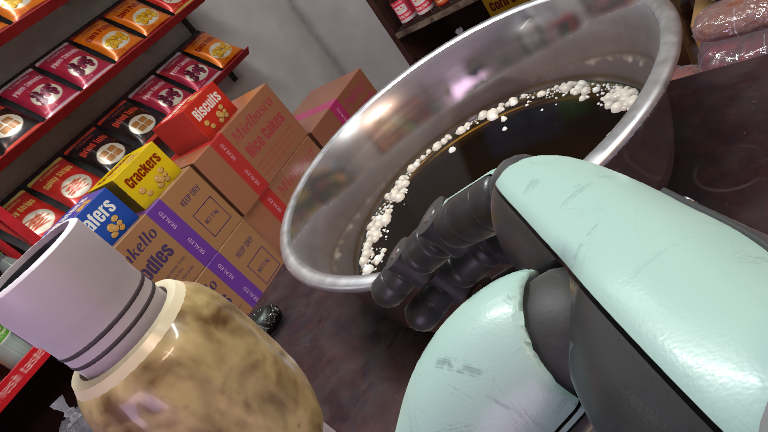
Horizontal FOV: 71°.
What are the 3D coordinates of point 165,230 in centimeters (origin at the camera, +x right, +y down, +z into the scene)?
(-62.6, 4.2, 154.2)

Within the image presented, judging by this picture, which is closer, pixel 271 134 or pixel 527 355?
pixel 527 355

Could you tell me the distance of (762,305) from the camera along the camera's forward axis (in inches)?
2.40

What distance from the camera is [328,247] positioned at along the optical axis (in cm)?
83.5

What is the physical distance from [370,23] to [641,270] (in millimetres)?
2931

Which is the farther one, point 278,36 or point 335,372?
point 278,36

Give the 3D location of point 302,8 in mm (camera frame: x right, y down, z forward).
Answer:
(-445, -1133, 2937)

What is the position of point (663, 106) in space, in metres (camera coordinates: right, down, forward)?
(0.304, -0.119, 0.585)

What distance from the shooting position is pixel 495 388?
0.086 meters

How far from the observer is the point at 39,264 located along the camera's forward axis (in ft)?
0.518

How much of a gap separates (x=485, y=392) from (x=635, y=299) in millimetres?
29

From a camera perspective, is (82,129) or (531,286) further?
(82,129)

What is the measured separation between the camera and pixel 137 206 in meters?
1.538

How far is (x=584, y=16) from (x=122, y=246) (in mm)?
1259

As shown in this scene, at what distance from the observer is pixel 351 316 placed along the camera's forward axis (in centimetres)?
84.8

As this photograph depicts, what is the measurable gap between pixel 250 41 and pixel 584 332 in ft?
9.427

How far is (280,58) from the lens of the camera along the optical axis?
9.307 feet

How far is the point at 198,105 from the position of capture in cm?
169.3

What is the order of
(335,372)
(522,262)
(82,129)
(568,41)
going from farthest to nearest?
(82,129), (568,41), (335,372), (522,262)

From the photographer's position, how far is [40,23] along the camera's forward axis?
203.9 cm

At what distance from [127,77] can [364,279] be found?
82.14 inches

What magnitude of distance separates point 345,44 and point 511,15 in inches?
88.44

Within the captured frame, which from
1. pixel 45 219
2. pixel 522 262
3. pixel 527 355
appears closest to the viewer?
pixel 527 355
